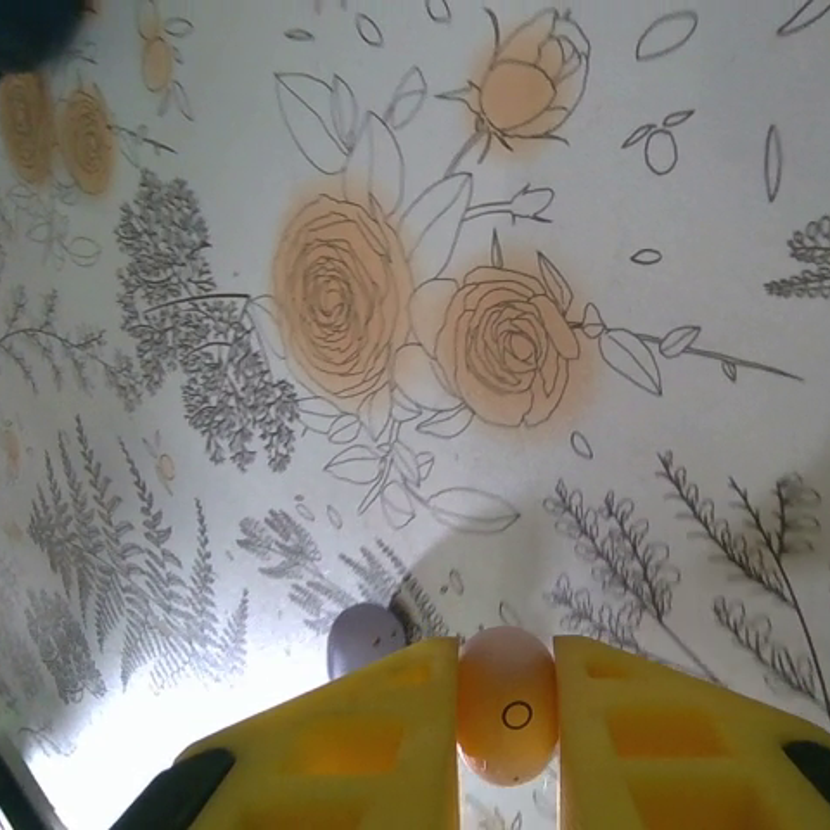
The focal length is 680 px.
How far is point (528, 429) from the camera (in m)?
0.11
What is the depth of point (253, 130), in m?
0.14
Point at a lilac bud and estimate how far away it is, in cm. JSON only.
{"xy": [363, 638], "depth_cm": 13.1}
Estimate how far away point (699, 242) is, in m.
0.09
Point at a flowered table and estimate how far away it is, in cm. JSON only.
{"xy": [666, 208], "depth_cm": 9.0}
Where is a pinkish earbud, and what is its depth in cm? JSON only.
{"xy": [507, 713], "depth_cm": 8.8}
